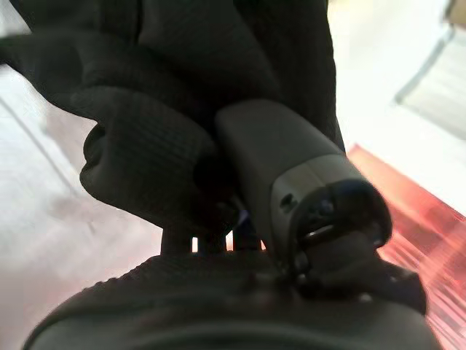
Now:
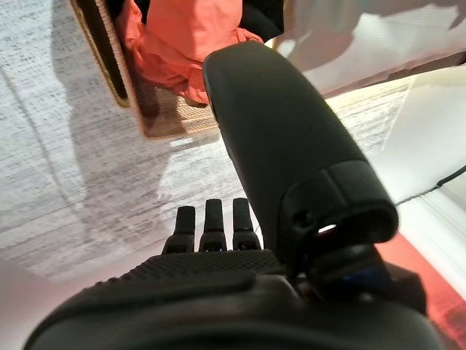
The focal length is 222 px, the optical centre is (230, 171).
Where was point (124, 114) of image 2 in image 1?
hidden
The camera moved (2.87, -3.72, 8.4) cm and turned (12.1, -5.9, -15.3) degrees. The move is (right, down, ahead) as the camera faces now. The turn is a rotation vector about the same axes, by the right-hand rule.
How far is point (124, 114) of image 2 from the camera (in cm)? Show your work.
Match in image 1: hidden, so can't triangulate
Estimated depth ≈ 52.7 cm
